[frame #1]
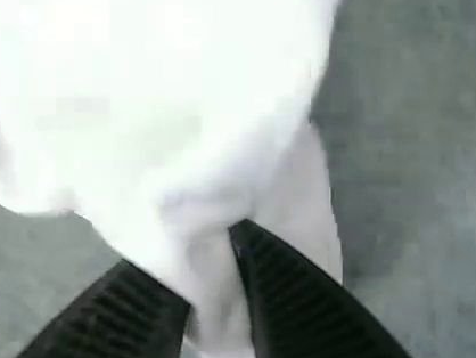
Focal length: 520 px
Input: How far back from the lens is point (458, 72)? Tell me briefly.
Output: About 178 mm from the camera.
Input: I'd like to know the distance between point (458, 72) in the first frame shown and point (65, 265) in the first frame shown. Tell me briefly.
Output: 177 mm
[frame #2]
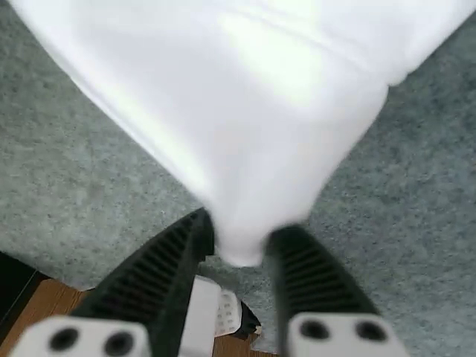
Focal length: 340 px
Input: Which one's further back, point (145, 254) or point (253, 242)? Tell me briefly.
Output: Point (253, 242) sits farther back.
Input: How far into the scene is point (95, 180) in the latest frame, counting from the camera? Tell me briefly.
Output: About 195 mm from the camera.
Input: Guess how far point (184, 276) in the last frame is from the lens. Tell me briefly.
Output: I'd estimate 102 mm.
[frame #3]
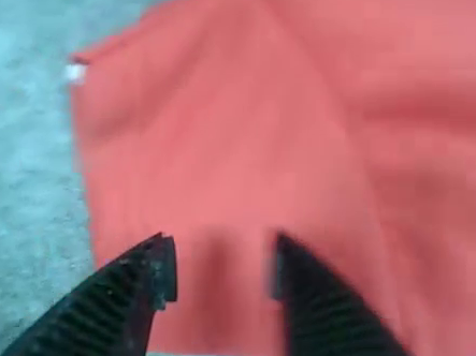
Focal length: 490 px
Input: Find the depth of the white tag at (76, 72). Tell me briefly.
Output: The camera is 130 mm from the white tag at (76, 72).
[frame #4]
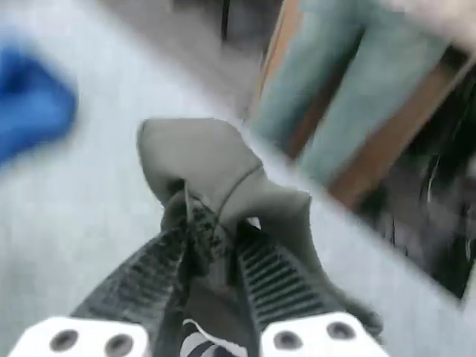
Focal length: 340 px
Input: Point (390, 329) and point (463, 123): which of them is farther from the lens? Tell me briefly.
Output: Point (463, 123) is more distant.
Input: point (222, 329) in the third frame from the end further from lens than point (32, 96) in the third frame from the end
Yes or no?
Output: yes
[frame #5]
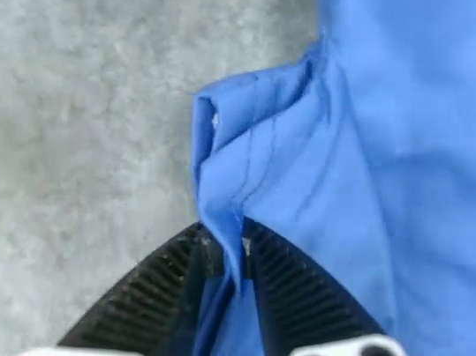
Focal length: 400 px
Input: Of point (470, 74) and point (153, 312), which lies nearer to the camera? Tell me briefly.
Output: Going with point (153, 312).
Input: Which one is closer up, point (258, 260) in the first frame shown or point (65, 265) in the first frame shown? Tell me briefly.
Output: It's point (258, 260) in the first frame shown.
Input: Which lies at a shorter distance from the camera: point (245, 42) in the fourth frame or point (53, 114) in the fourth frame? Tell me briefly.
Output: Point (53, 114) in the fourth frame, by the look of it.
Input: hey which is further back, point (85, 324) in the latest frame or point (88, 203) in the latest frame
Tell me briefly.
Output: That would be point (88, 203) in the latest frame.
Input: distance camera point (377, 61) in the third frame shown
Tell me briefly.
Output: 138 mm from the camera.
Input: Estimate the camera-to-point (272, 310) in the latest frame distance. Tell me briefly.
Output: Somewhere near 95 mm.
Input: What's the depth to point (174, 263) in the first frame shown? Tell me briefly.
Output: Roughly 116 mm from the viewpoint.
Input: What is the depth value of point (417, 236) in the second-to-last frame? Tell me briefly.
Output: It's about 1309 mm away.
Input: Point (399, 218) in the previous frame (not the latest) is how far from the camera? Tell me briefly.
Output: About 1352 mm from the camera.
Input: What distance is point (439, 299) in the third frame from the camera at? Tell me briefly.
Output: The camera is 168 mm from point (439, 299) in the third frame.
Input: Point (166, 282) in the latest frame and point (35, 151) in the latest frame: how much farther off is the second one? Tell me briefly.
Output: 41 mm more distance.
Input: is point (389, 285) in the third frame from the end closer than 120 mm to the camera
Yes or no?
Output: no
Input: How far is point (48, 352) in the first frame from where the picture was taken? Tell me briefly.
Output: Estimated at 88 mm.
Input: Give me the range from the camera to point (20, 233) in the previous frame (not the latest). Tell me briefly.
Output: Estimated at 326 mm.
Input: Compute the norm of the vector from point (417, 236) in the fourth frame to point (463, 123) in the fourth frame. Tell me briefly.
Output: Best guess: 494 mm.
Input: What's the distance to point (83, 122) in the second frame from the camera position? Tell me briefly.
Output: Maybe 172 mm.
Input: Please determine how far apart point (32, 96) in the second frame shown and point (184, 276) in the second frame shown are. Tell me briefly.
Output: Somewhere around 126 mm.
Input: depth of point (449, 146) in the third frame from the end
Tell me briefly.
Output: Roughly 151 mm from the viewpoint.
